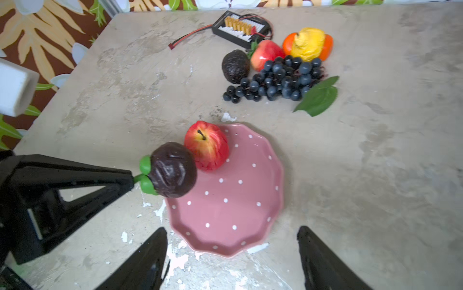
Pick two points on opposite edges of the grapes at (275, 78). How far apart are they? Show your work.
Physical size ~ 14.3 cm
Opposite edges: (240, 80), (322, 77)
Size in pixels = sqrt((322 - 240)**2 + (80 - 77)**2) = 82 px
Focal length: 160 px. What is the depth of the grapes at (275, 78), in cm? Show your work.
Depth = focal length * physical size / size in pixels = 160 * 14.3 / 82 = 27.9 cm
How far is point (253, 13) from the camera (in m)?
0.44
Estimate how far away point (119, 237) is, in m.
0.29
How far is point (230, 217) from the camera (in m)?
0.25
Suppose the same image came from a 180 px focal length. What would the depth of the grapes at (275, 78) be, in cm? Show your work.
Depth = focal length * physical size / size in pixels = 180 * 14.3 / 82 = 31.4 cm
